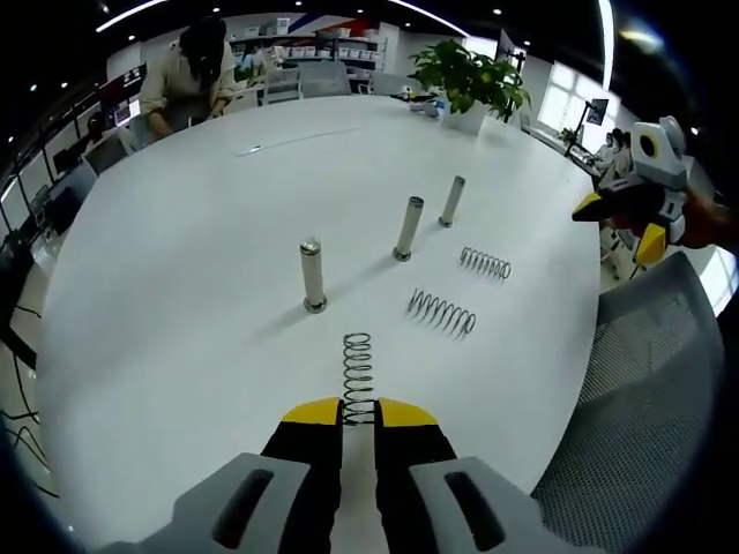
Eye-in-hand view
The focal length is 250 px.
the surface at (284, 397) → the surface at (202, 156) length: 49.8 centimeters
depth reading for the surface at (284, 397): 13.3 centimeters
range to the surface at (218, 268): 19.0 centimeters
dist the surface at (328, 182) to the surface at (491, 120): 153.3 centimeters
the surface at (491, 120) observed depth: 113.4 centimeters
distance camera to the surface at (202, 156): 36.6 centimeters
